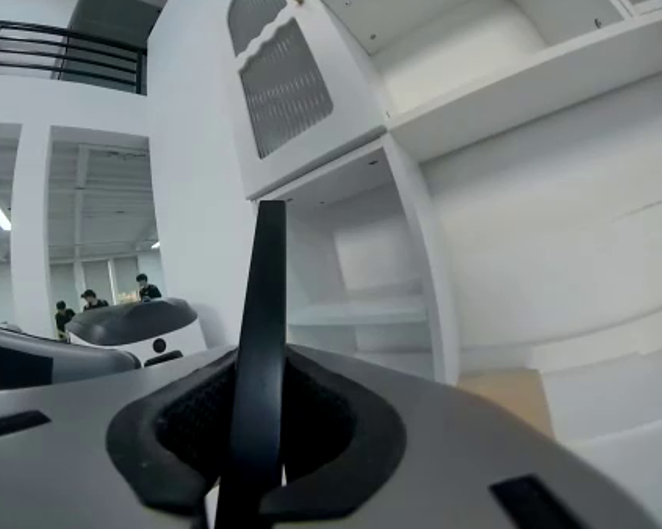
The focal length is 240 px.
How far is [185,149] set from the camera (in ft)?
3.519

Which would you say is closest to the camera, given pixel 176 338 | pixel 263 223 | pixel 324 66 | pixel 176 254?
pixel 263 223

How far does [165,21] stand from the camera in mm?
1135

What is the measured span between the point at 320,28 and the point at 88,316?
1090 millimetres

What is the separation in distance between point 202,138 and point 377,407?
129.3cm

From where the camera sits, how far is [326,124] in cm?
33.0

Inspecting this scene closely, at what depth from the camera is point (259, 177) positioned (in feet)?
1.374

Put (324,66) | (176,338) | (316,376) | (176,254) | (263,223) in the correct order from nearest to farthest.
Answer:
(316,376), (263,223), (324,66), (176,338), (176,254)

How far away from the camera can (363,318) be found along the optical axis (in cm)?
37.3

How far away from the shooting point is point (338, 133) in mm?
324

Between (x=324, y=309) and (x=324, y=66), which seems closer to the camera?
(x=324, y=66)

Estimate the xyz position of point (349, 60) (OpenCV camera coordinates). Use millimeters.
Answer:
(47, -303, 288)

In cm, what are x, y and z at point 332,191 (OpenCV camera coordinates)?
(0.7, -15.5, 50.0)

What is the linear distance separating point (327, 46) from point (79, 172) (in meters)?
2.717

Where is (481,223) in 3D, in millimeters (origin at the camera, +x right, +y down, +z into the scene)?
(317, -76, 478)

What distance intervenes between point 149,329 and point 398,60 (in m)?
1.120

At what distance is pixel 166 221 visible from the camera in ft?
4.262

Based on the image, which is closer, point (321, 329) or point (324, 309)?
point (324, 309)

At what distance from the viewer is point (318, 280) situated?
0.565 metres

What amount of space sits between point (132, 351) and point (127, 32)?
457.5 cm

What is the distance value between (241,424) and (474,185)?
1.835 ft

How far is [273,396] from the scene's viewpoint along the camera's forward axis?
8.3 cm

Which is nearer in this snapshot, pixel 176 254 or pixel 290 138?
pixel 290 138
